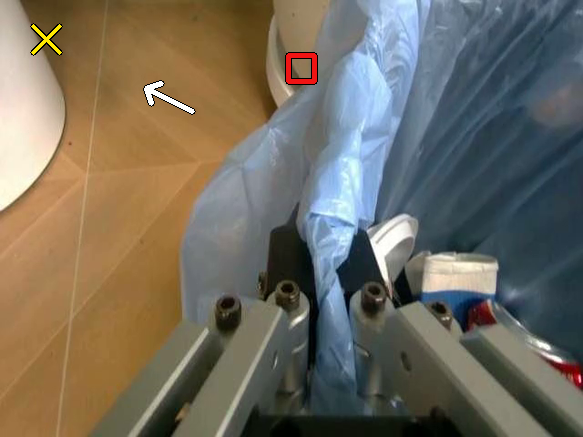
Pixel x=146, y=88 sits 61.0 cm from the camera.
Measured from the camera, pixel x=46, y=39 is 62.0 cm away.
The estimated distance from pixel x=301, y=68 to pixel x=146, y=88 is 34.0 cm.
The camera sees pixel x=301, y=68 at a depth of 48.2 cm.
